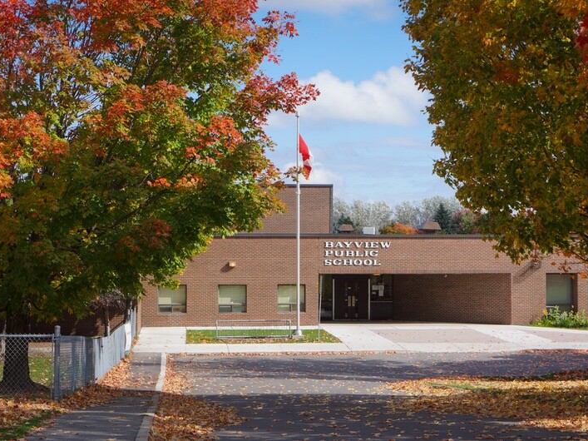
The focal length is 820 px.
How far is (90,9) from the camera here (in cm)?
1427

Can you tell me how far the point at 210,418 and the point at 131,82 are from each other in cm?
661

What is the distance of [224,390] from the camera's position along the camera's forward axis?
18088mm

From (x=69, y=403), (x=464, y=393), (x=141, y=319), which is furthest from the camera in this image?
(x=141, y=319)

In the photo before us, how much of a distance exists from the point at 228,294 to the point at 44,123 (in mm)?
25921

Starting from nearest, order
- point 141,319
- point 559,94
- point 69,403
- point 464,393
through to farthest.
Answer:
point 559,94 < point 69,403 < point 464,393 < point 141,319

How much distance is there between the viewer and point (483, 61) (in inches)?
501

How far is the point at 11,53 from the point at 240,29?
13.7 ft

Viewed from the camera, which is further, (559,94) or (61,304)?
(61,304)

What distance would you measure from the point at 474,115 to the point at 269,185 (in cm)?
445

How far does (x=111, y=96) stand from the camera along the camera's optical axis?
573 inches

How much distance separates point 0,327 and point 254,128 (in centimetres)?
1811

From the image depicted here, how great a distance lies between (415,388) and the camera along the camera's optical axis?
58.9 feet

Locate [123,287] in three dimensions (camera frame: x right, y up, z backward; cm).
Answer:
(-302, -119, -1472)

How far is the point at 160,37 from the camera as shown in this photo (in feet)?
51.5

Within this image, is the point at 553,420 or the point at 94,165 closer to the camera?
the point at 553,420

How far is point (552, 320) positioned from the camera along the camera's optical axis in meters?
39.2

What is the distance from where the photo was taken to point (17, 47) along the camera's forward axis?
14320 millimetres

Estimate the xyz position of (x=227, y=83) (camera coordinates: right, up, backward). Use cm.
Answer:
(-131, 270, -1633)

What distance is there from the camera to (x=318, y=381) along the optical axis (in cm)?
1988

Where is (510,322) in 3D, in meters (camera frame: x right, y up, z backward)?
(10.49, -4.94, -39.59)

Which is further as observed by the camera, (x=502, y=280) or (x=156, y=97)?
(x=502, y=280)

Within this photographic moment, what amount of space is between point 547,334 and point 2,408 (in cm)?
2711
